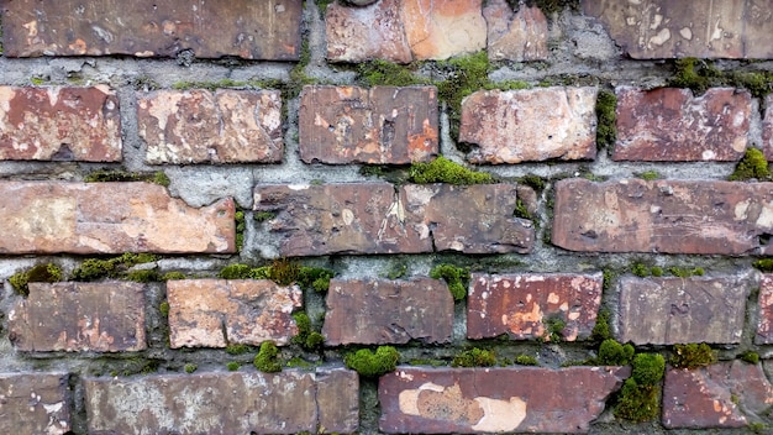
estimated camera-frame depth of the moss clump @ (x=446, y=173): 59 centimeters
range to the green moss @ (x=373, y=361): 60 centimeters
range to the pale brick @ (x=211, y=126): 58 centimeters
